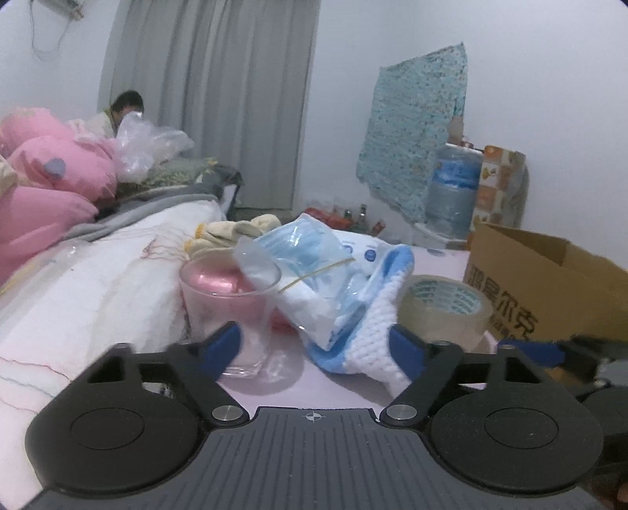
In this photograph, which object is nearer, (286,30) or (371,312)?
(371,312)

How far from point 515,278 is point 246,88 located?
2887mm

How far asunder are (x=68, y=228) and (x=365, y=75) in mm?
2799

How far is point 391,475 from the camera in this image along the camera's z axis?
4.1cm

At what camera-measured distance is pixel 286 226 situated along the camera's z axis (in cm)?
28.1

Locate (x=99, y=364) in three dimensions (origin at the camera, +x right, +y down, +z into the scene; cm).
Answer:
(-7.3, 3.7, 7.5)

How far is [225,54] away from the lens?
7.535 ft

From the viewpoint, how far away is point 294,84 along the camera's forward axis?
2485 millimetres

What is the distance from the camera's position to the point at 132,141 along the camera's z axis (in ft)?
1.79

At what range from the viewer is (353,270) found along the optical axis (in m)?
0.28

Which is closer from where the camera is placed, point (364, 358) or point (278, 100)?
point (364, 358)

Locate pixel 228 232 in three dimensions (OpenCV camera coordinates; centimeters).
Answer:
(-8.3, -2.4, 27.3)

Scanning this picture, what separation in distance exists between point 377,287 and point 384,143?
222.6 centimetres

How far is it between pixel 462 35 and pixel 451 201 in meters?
1.09

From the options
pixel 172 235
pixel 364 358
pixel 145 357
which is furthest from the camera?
pixel 172 235

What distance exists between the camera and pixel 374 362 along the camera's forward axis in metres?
0.21

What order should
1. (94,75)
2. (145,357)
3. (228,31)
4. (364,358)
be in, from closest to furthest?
(145,357) → (364,358) → (94,75) → (228,31)

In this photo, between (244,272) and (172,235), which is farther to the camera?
(172,235)

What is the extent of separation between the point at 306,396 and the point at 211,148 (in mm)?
2849

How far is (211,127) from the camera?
254.1 cm

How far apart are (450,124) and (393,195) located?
966 millimetres

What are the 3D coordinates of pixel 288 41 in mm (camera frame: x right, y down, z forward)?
(-253, -2138, 2314)

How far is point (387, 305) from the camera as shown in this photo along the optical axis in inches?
9.25
